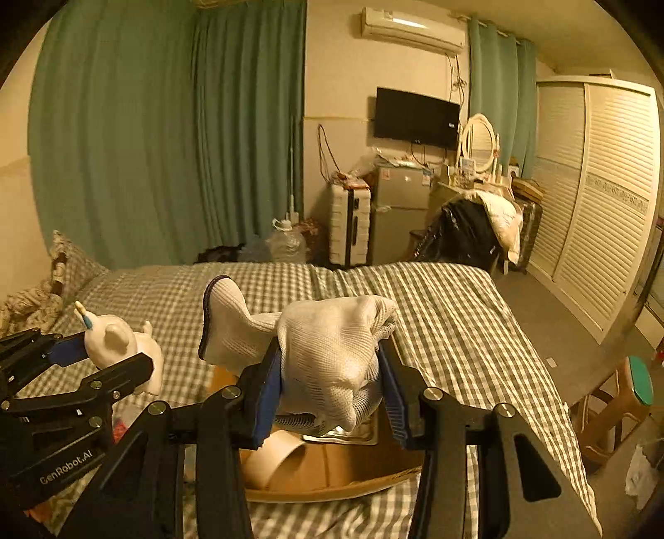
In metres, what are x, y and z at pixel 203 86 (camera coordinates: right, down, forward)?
(-1.078, -1.619, 1.498)

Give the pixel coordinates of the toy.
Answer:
(120, 344)

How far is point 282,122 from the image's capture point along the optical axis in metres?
1.790

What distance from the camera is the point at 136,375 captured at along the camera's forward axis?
105 millimetres

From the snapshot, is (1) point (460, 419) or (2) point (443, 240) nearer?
(1) point (460, 419)

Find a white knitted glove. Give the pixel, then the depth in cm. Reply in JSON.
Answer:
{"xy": [328, 352], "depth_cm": 10.2}

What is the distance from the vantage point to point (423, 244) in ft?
4.019

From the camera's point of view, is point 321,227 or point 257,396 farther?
point 321,227

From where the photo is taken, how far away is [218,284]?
0.146 m

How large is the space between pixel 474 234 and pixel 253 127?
181.7 cm

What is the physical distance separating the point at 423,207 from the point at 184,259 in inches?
73.00

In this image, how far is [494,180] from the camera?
1845mm

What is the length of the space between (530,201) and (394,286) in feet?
6.940

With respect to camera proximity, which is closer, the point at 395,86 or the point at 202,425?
the point at 202,425

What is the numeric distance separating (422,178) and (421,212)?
25.7cm

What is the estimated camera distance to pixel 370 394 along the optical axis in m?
0.104

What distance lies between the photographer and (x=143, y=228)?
118.5cm

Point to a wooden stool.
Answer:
(618, 398)

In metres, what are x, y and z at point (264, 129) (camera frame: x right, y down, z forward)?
(-0.547, -1.220, 1.808)

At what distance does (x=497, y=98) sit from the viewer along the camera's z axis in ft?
5.032
